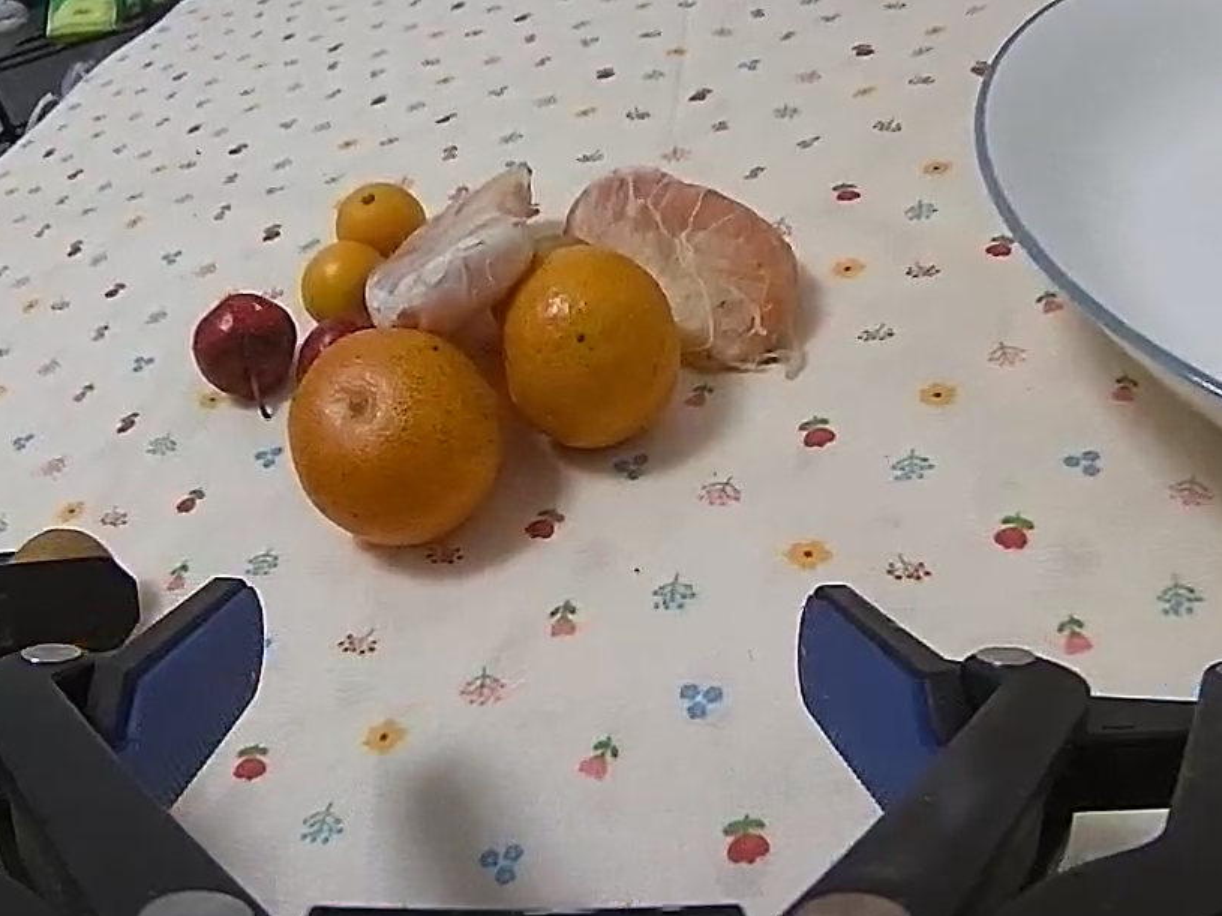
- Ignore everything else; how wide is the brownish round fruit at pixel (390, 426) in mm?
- ~42 mm
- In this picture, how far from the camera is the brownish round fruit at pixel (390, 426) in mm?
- ~205 mm
